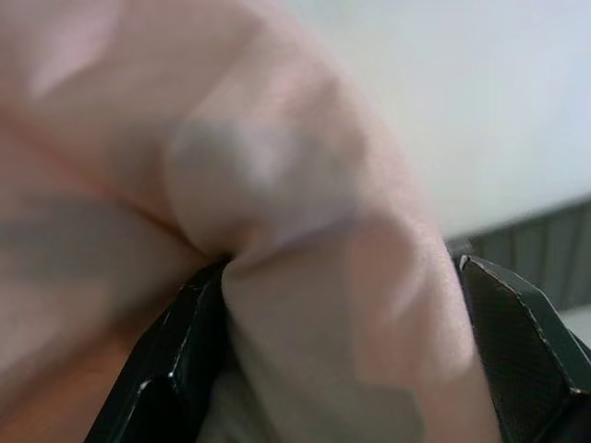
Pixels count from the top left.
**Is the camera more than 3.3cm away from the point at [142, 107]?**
yes

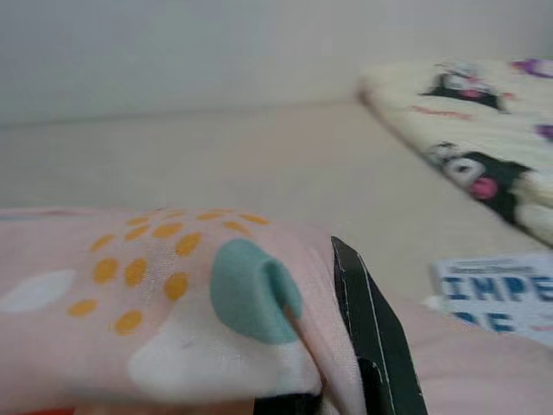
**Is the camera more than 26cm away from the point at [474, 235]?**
yes

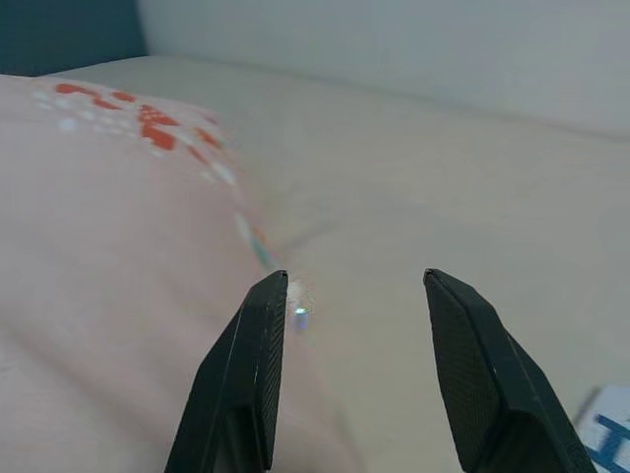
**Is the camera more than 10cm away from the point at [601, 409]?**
yes

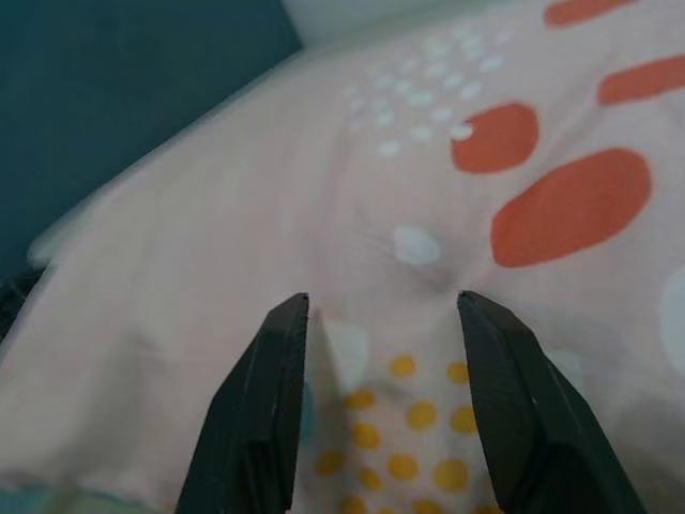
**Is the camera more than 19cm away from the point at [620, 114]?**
no

